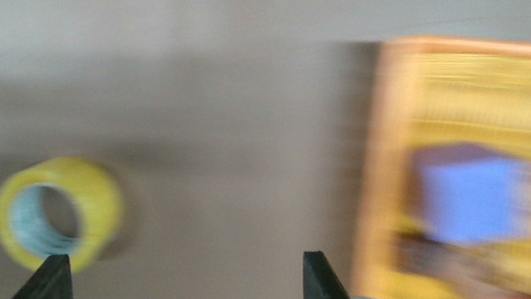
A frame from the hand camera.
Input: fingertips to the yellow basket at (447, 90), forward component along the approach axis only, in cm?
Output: 18.0 centimeters
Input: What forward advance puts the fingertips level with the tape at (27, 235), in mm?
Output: 209 millimeters
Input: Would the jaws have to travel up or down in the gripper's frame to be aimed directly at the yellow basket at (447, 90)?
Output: up
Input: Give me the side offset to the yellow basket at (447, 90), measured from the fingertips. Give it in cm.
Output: right by 21.3 centimeters
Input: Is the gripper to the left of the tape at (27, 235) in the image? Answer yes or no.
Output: no
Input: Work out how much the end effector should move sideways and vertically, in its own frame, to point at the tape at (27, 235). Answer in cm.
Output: left by 16.9 centimeters; down by 8.1 centimeters
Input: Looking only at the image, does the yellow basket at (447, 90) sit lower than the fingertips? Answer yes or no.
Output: no
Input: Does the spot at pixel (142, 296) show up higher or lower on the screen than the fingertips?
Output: lower
